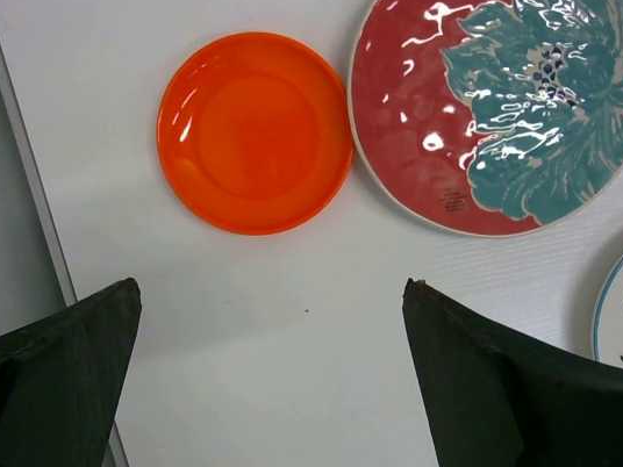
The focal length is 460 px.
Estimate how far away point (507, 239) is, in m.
0.359
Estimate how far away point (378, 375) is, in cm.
37.8
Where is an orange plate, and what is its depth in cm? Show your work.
Location: (253, 133)
Edges: (235, 34), (270, 234)
Span in the image = √((270 - 235)² + (234 - 34)²) = 203 px
Real span ≈ 15.1 cm
Depth = focal length × real span / span in the image = 460 × 15.1 / 203 = 34.2 cm
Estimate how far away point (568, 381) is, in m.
0.066
